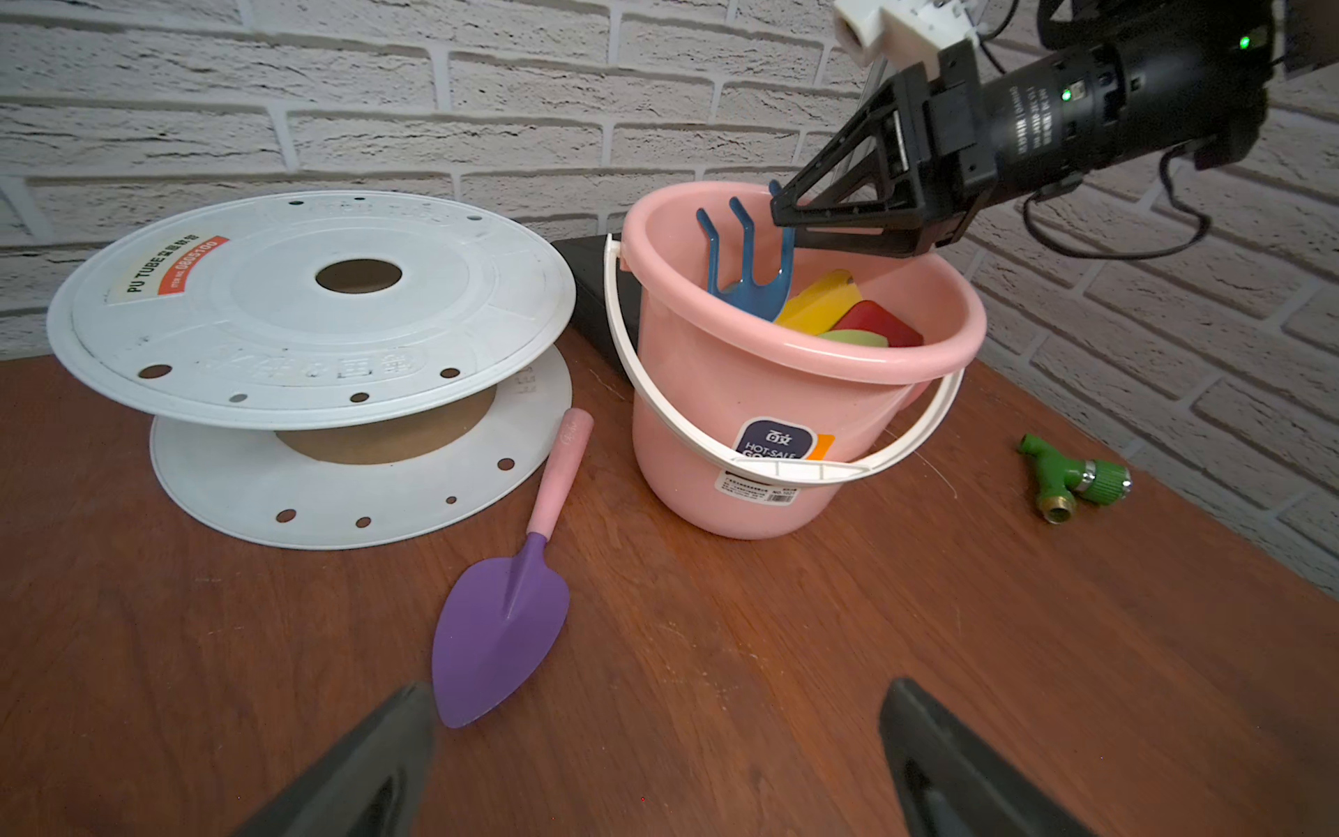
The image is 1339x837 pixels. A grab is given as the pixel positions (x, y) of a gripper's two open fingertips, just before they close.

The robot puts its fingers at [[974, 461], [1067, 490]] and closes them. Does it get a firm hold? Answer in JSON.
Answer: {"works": false, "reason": "finger_hits_object"}

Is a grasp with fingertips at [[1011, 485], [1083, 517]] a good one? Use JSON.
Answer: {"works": true}

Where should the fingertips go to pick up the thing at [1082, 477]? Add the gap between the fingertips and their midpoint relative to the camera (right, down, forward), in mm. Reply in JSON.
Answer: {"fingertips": [[1022, 469], [1120, 506]], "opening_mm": 88, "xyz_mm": [389, 50, 442]}

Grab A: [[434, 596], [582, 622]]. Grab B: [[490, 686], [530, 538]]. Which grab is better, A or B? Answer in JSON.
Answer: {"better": "A", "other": "too_narrow"}

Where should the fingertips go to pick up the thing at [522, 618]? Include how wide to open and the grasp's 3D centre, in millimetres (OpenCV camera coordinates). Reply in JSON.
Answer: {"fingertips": [[443, 579], [586, 598]], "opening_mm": 89, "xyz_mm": [-90, 92, 293]}

